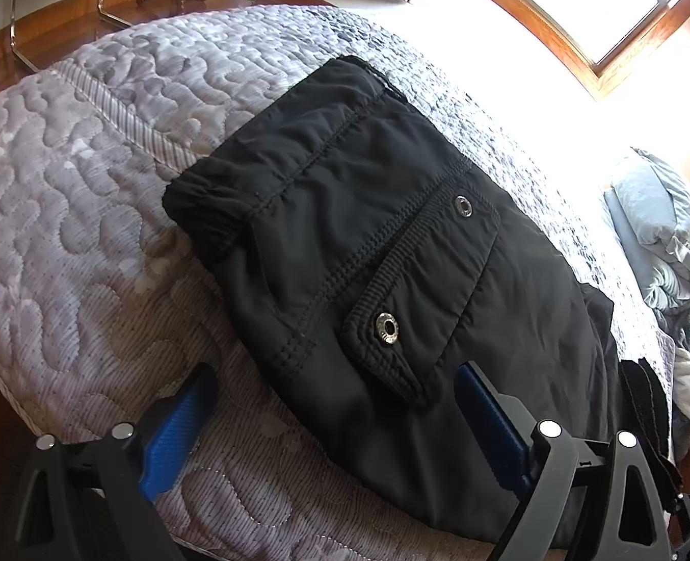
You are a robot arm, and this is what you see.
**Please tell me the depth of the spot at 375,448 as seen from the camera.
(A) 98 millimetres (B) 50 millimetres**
A

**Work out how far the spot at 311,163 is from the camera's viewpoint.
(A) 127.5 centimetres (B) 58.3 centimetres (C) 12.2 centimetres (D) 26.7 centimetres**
C

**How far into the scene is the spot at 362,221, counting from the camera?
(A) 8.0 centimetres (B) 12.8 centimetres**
B

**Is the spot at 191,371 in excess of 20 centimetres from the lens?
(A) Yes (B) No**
B

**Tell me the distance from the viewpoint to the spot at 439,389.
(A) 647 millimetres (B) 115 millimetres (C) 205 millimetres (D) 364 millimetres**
B

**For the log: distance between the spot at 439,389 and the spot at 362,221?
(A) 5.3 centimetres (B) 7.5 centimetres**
B

